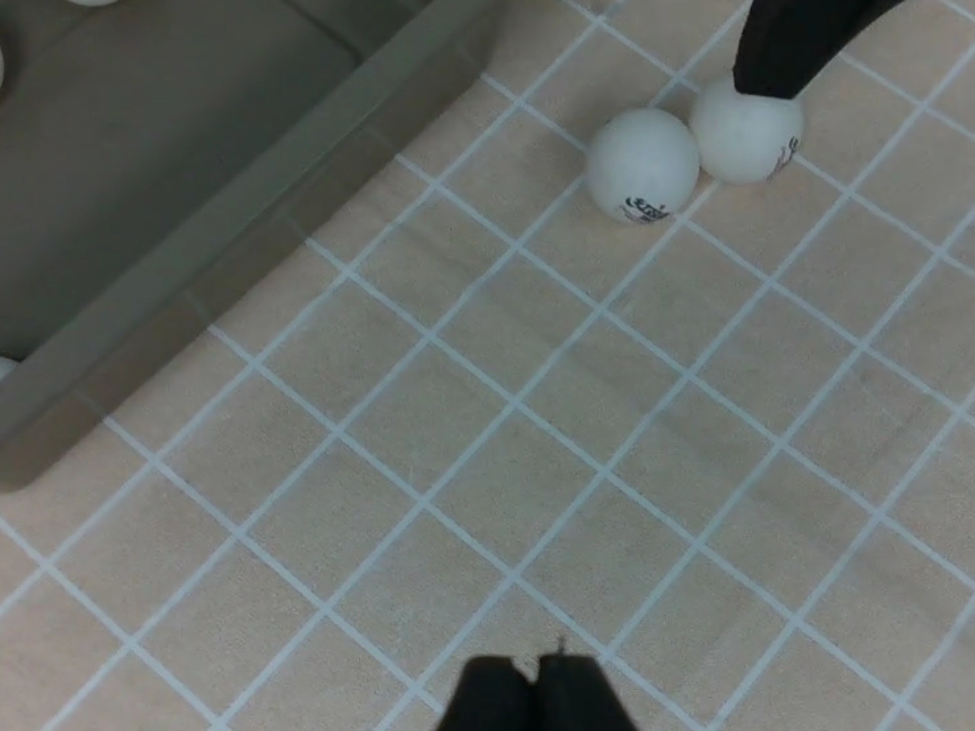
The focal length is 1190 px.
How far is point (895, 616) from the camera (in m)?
0.377
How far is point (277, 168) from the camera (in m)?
0.327
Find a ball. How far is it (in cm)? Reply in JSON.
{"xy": [643, 156], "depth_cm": 39.4}
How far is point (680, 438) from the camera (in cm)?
39.7
